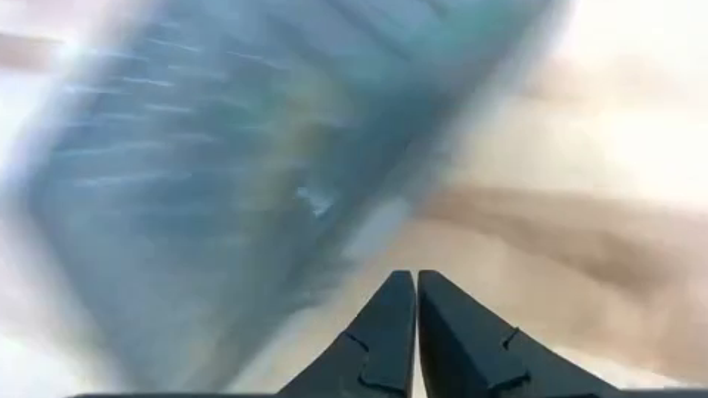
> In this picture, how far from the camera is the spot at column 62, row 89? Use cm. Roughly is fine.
About 27 cm.
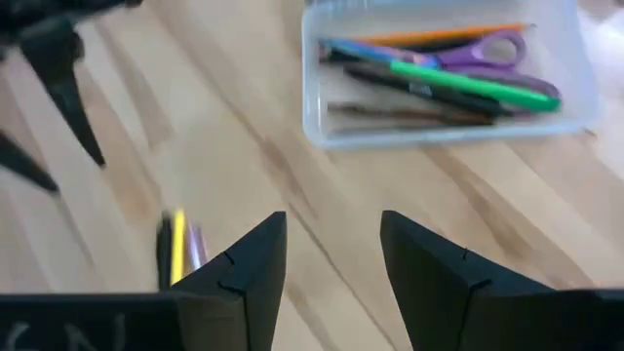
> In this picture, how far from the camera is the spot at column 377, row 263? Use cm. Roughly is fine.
About 26 cm.
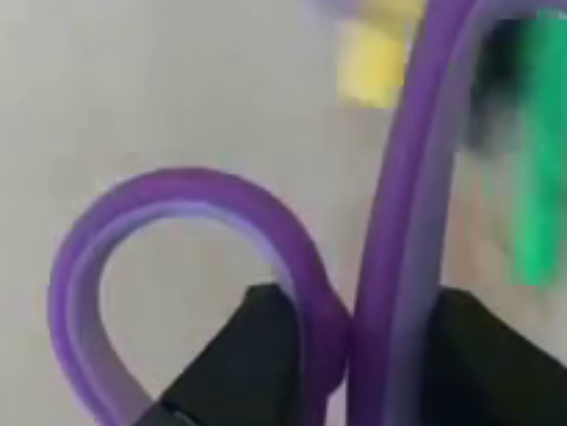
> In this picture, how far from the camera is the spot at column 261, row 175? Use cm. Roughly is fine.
About 19 cm.
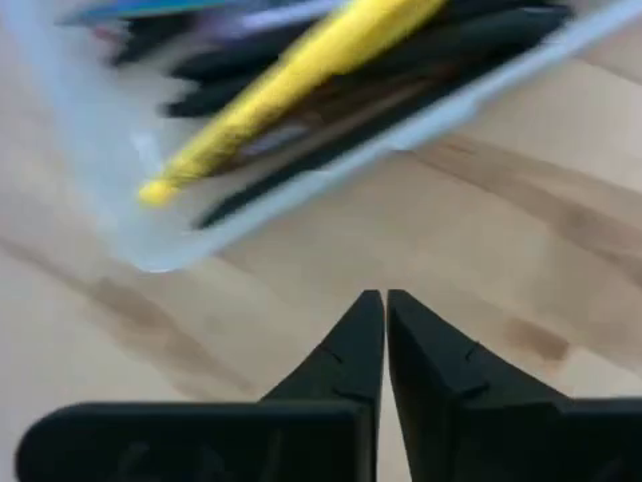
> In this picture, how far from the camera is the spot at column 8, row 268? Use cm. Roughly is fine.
About 21 cm.
